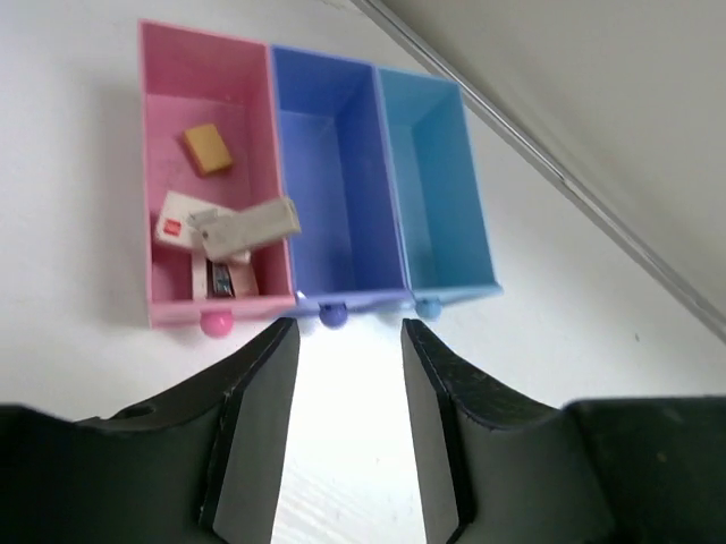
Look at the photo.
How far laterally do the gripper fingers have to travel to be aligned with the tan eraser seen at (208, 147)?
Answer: Just about 10.1 centimetres to the left.
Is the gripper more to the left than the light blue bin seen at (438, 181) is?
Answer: Yes.
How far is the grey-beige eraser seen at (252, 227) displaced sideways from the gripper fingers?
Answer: Roughly 5.6 centimetres to the left.
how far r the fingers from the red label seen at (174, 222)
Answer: Estimated at 15.4 centimetres.
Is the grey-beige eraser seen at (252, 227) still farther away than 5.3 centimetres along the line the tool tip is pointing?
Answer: Yes.
